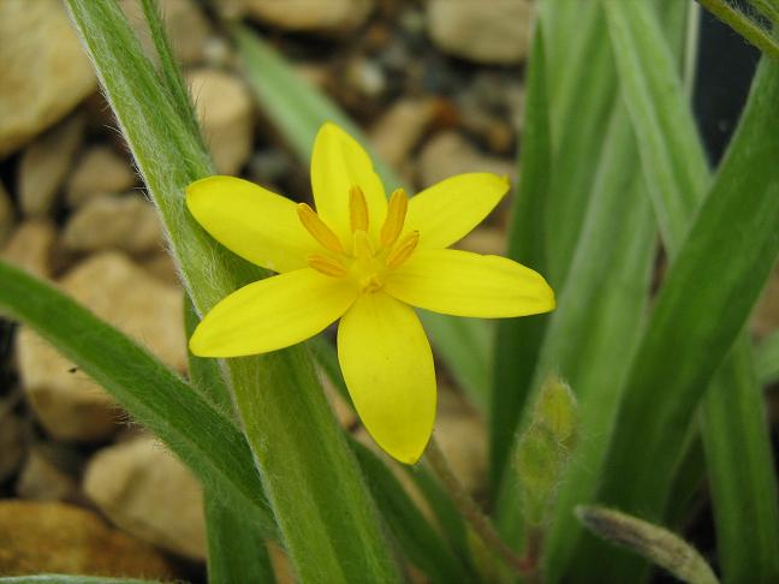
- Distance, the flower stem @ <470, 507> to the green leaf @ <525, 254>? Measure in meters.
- 0.030 m
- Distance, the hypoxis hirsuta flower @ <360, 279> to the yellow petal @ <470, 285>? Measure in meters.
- 0.007 m
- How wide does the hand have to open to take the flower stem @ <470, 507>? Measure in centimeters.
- 0.1 cm
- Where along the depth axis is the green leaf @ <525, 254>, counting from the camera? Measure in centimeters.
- 11.9 cm
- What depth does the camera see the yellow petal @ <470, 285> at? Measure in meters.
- 0.083 m
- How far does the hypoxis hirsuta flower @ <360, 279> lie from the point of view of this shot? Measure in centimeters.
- 8.4 cm
